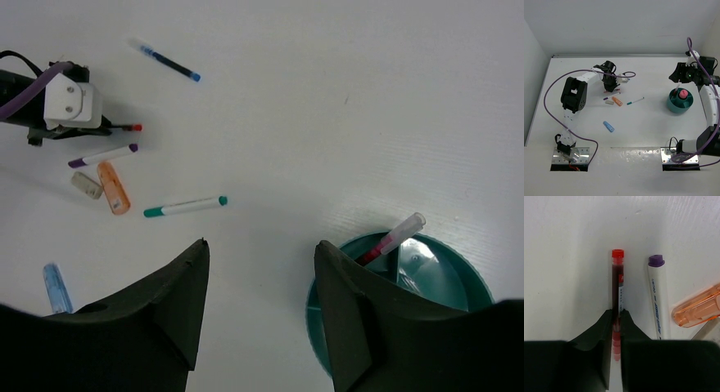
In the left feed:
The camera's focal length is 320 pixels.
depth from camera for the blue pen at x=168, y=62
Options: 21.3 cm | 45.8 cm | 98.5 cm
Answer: 45.8 cm
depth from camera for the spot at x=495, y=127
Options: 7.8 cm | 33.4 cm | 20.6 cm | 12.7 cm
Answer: 33.4 cm
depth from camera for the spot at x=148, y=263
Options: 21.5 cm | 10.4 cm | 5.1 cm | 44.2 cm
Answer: 44.2 cm
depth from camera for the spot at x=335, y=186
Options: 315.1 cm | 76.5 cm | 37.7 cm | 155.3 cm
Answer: 37.7 cm
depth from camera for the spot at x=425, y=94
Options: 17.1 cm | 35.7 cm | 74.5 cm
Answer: 35.7 cm
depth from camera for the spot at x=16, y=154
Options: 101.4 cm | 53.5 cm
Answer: 53.5 cm
